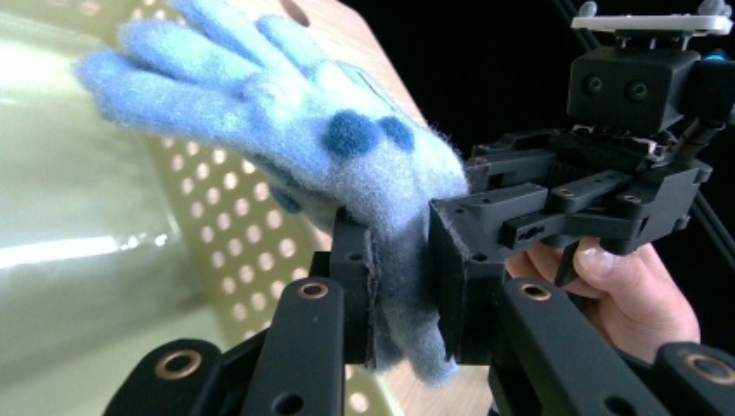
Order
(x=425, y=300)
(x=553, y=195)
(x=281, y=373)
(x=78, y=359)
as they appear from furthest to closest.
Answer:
(x=78, y=359) → (x=553, y=195) → (x=425, y=300) → (x=281, y=373)

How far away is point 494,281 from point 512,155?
121mm

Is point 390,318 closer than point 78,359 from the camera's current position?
Yes

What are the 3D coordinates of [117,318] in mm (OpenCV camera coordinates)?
(-116, 51, 172)

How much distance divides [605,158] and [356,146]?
138mm

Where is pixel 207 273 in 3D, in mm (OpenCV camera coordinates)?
(-87, 35, 204)

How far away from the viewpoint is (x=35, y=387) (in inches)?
5.61

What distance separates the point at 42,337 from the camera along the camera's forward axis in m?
0.150

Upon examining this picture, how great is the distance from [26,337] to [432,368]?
162 millimetres

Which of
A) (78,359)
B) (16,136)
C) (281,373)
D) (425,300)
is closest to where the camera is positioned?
(281,373)

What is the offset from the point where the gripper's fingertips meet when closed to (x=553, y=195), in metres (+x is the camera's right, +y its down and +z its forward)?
(0.057, -0.012, 0.020)

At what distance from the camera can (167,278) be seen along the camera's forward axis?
197 mm

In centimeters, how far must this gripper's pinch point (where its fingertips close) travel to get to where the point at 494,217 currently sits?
3.4

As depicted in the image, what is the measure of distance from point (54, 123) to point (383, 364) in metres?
0.209

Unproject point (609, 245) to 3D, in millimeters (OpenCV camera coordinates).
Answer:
(88, 14, 137)

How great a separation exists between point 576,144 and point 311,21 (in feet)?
1.434

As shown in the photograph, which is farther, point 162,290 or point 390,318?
point 162,290

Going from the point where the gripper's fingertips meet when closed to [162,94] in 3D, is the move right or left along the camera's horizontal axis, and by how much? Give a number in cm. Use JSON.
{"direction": "left", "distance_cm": 5.3}

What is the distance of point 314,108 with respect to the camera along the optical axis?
0.288 ft

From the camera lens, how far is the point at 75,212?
179 millimetres

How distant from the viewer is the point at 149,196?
0.210m

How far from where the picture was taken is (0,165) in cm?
16.6

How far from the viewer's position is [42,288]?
157 mm

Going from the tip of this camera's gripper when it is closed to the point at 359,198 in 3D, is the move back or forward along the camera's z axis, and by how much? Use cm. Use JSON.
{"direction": "back", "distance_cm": 3.1}

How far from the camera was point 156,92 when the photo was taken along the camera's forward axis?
79 millimetres

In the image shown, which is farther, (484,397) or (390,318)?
(484,397)

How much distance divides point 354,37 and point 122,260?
0.533 meters
